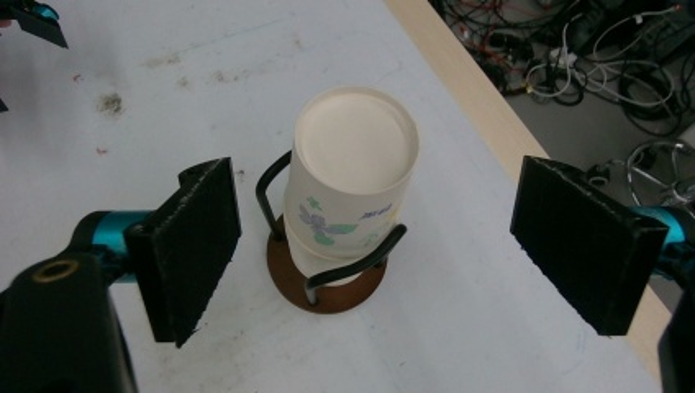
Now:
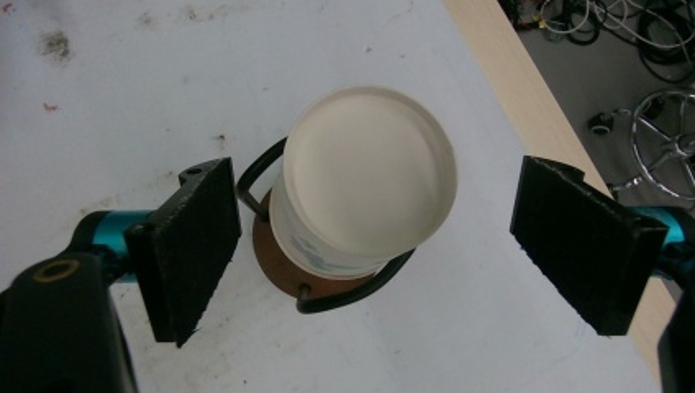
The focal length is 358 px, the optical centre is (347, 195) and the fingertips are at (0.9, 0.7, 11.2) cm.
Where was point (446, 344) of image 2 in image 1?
[449, 357]
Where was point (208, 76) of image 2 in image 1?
[232, 123]
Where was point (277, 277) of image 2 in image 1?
[289, 291]
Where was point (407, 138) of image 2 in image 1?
[386, 128]
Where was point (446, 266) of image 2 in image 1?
[444, 280]
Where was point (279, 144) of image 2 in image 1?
[286, 155]
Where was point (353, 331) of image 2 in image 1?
[359, 344]
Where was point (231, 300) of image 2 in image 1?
[246, 314]
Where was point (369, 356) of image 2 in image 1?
[375, 368]
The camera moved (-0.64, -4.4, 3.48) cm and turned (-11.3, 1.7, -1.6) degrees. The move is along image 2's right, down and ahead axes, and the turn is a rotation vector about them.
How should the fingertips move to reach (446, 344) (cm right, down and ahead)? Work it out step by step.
In image 1: (449, 357)
Lens distortion: small
Without the rotation = (449, 357) rotated by (11.3, -1.7, 1.6) degrees = (428, 279)
Disparity in y = 279 - 344 = -65 px
Pixels from centre = 279 - 195 = 84 px
Depth = (focal length * move down - pixels from centre * move ahead) / disparity = (358 * (-4.4) - 84 * 3.48) / (-65) = (-1575.2 - 292.32) / (-65) = -1867.52 / (-65) = 28.7 cm
Right of the camera ≈ 8.1 cm
Down from the camera ≈ 12.1 cm
Offset = (right, down, depth) - fingertips = (8.1, 12.1, 28.7) - (0.9, 0.7, 11.2) = (7.2, 11.4, 17.5) cm
Is that point where the fingertips would close? no
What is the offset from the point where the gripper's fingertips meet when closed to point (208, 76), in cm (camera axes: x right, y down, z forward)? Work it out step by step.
In image 1: (232, 123)
Lens distortion: small
Without the rotation = (232, 123) rotated by (11.3, -1.7, 1.6) degrees = (216, 41)
Disparity in y = 41 - 76 = -35 px
Pixels from centre = 41 - 195 = -154 px
Depth = (focal length * move down - pixels from centre * move ahead) / disparity = (358 * (-4.4) - (-154) * 3.48) / (-35) = (-1575.2 - (-535.92)) / (-35) = -1039.28 / (-35) = 29.7 cm
Right of the camera = (x - centre x) * depth / focal length = (208 - 347) * 29.7 / 358 = -11.5 cm
Down from the camera = (y - centre y) * depth / focal length = (76 - 195) * 29.7 / 358 = -9.9 cm
Offset = (right, down, depth) - fingertips = (-11.5, -9.9, 29.7) - (0.9, 0.7, 11.2) = (-12.4, -10.6, 18.5) cm
Is that point where the fingertips would close? no
